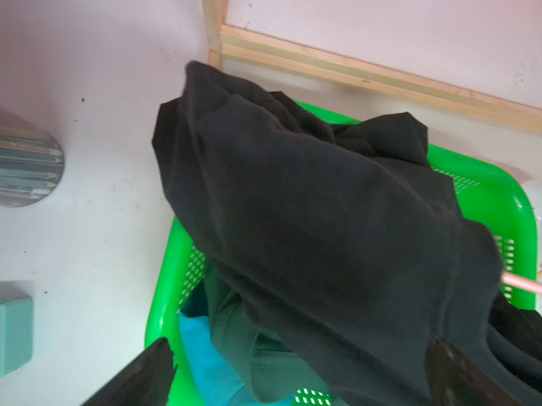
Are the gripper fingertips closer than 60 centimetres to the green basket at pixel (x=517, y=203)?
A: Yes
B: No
A: Yes
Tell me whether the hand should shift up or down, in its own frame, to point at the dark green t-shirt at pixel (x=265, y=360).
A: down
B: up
A: down
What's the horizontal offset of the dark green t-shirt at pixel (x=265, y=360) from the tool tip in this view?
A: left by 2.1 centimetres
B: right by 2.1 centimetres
A: left by 2.1 centimetres
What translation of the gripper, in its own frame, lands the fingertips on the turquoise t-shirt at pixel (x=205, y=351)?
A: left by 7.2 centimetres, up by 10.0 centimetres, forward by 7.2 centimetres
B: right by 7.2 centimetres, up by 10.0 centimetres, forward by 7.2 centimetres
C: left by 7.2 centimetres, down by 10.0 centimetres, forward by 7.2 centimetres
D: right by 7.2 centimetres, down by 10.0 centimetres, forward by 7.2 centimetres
C: left by 7.2 centimetres, down by 10.0 centimetres, forward by 7.2 centimetres
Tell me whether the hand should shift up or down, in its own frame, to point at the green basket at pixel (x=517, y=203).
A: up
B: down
B: down
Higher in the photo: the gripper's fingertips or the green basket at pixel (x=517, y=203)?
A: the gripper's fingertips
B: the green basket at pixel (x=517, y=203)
B: the green basket at pixel (x=517, y=203)
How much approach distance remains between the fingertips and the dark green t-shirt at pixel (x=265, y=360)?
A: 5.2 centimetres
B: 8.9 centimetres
A: 5.2 centimetres
